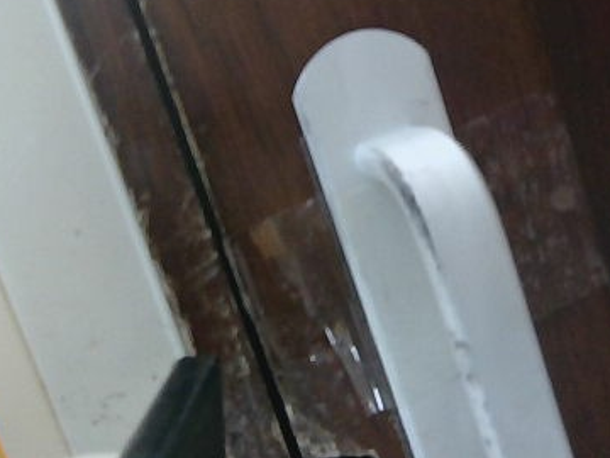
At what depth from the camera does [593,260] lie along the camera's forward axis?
0.578ft

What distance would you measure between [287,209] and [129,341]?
0.042 m

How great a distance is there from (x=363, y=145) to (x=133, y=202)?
4.6 cm

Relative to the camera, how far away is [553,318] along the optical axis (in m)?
0.176

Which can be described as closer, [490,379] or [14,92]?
[490,379]

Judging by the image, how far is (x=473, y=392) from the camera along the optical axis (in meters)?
0.137

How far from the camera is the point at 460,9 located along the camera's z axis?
6.38 inches

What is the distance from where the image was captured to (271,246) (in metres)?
0.161

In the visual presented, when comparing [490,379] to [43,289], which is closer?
[490,379]

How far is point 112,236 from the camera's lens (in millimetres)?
164

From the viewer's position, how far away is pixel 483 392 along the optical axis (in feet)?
0.445

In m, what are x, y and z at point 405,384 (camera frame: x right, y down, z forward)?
(0.021, 0.032, 0.164)

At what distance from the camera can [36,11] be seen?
0.510 ft

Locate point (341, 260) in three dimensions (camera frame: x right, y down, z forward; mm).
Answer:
(8, 6, 164)

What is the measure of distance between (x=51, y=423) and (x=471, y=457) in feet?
0.275

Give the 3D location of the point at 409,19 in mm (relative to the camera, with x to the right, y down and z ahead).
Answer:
(21, -43, 160)

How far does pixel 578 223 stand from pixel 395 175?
0.059 m

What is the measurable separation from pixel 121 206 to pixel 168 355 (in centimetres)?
3.2

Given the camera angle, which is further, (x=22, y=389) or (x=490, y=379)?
(x=22, y=389)

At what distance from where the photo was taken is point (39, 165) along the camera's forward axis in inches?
6.29
